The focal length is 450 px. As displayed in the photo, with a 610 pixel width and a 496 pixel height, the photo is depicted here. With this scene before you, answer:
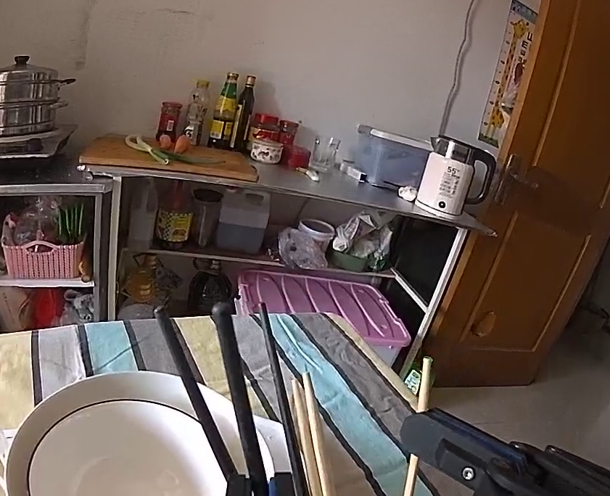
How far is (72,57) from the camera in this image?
1.16 m

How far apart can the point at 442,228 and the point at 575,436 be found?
1200 millimetres

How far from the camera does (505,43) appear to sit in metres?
1.60

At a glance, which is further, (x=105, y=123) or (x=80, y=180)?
(x=105, y=123)

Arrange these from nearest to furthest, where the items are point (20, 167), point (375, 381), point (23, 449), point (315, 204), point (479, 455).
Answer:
point (479, 455), point (23, 449), point (375, 381), point (20, 167), point (315, 204)

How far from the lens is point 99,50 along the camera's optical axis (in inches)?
46.45

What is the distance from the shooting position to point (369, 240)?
1.56 m

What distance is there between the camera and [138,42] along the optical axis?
47.86 inches

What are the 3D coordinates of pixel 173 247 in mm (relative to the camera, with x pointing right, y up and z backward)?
(-402, 11, -1346)

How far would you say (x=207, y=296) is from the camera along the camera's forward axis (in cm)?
142.9

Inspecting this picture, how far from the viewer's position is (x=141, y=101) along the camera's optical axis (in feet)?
4.21

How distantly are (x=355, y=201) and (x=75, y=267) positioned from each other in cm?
72.1

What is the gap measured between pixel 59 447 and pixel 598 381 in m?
2.92

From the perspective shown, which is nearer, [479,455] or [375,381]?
[479,455]

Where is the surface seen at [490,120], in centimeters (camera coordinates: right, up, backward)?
(75.1, 56.1, -167.8)

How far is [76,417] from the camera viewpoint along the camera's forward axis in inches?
8.74

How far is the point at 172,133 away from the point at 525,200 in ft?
3.81

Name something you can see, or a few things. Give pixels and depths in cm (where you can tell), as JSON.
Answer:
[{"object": "kettle", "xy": [450, 178], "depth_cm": 122.1}, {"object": "black chopstick", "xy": [233, 388]}, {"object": "white bowl", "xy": [116, 482], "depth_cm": 20.9}, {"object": "wooden door", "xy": [544, 156], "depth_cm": 136.6}, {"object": "steamer pot", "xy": [18, 98], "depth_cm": 89.7}]
